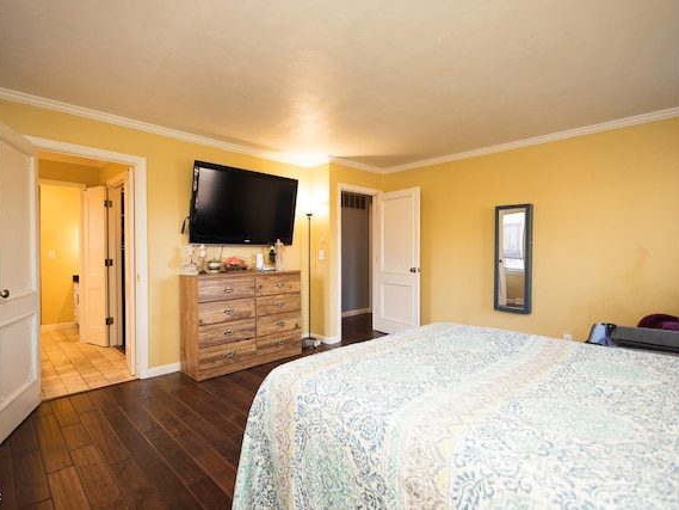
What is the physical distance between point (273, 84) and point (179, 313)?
8.19ft

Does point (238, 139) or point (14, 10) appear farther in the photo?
point (238, 139)

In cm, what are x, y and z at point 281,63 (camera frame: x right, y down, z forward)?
(-40, -129, 227)

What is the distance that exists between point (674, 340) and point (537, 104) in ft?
6.75

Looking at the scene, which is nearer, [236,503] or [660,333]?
[236,503]

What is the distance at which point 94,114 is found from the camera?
2.98 m

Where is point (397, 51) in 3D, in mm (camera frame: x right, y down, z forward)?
(367, -1290, 2157)

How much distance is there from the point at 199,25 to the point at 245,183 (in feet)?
6.77

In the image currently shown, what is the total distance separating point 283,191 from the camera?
428cm

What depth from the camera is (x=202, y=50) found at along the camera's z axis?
2.10m

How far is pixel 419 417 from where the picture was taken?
40.0 inches

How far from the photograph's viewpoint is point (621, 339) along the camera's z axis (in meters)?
2.19

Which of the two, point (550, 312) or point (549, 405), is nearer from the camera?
point (549, 405)

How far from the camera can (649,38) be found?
6.83 ft

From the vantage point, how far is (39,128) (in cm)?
275

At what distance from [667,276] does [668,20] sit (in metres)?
2.28

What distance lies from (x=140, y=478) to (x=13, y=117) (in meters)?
2.92

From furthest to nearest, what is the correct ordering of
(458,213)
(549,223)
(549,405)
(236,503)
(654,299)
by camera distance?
(458,213)
(549,223)
(654,299)
(236,503)
(549,405)

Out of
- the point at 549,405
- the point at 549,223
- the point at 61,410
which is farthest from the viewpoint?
the point at 549,223

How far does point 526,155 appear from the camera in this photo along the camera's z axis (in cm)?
396

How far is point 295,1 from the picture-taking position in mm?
1717

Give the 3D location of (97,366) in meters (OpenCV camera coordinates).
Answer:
(-2.69, 1.23, 3.65)

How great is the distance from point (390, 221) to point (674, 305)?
10.1ft
